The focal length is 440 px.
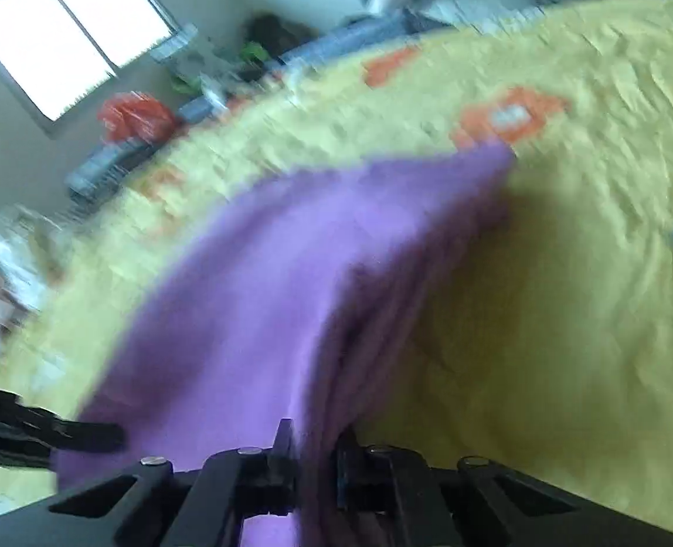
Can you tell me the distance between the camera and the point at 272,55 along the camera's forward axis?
2.54m

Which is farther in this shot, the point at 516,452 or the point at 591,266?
the point at 591,266

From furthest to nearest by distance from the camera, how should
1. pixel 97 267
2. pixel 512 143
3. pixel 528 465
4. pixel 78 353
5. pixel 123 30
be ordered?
pixel 123 30 → pixel 97 267 → pixel 78 353 → pixel 512 143 → pixel 528 465

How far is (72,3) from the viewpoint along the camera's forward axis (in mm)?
1889

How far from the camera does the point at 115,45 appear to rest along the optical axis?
6.961 feet

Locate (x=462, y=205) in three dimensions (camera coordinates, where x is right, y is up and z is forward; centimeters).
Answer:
(5.3, 3.0, 18.0)

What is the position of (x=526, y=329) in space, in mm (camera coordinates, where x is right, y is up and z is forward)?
(82, -22, 175)

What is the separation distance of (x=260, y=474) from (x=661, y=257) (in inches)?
7.41

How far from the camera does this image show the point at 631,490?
0.10m

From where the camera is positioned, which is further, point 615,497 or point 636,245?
point 636,245

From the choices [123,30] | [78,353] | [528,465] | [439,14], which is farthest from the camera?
[123,30]

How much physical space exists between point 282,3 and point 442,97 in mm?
2793

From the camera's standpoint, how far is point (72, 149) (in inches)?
78.73

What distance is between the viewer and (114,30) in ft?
6.92

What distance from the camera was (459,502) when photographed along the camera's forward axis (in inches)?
3.00

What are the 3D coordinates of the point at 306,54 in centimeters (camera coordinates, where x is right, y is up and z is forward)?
(-7.2, 58.2, 106.0)

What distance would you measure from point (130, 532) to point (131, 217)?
69.6 cm

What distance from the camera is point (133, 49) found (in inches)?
86.87

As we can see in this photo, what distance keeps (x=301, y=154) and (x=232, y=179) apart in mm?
104

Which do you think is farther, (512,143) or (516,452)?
(512,143)

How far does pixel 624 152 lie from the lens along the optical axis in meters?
0.22

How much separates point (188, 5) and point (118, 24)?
0.52 meters
